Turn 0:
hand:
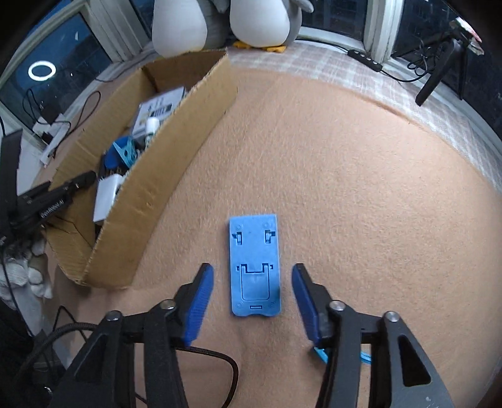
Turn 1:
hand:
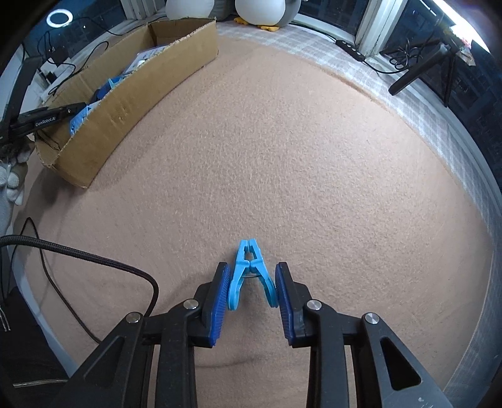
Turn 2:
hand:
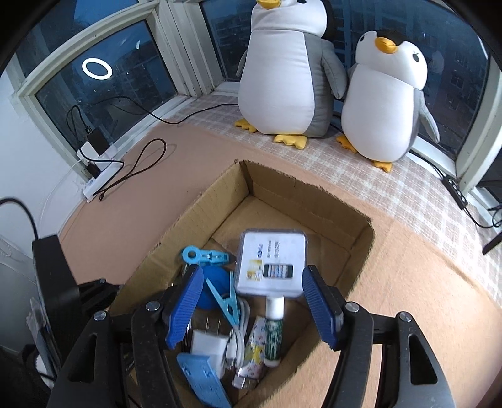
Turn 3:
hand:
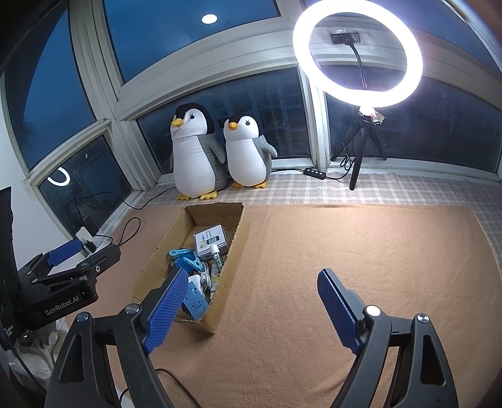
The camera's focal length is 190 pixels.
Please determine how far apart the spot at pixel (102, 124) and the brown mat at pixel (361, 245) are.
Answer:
0.913 meters
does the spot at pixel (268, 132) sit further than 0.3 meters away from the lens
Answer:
Yes
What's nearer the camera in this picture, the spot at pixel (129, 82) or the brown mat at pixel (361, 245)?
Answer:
The brown mat at pixel (361, 245)
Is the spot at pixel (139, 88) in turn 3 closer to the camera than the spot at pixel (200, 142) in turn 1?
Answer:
No
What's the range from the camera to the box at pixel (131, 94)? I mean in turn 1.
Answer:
0.135 meters
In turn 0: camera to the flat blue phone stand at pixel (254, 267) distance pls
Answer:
0.140 meters
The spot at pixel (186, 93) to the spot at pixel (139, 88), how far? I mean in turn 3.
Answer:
0.185 meters
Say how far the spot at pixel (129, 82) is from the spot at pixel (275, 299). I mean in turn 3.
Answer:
0.793 meters
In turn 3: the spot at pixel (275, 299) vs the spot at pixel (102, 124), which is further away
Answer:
The spot at pixel (102, 124)
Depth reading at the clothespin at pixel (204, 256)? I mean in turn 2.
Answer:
0.208 meters
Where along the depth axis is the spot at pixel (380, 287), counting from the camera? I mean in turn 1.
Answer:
0.141 meters
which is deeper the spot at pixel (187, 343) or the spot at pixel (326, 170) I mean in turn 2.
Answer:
The spot at pixel (326, 170)
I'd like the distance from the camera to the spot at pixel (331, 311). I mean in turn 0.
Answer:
0.071 meters
